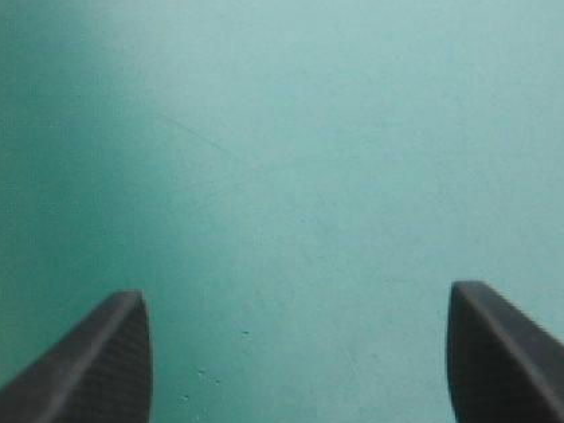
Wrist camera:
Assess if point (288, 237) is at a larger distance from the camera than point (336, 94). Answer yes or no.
No.

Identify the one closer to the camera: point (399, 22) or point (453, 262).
point (453, 262)

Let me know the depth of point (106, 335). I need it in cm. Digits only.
10.0

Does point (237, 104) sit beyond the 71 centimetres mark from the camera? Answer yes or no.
No.

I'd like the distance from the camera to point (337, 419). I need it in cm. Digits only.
32.0

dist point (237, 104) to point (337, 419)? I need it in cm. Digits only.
21.7

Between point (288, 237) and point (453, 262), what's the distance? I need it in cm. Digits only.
9.2

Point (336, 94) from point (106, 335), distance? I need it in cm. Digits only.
35.5

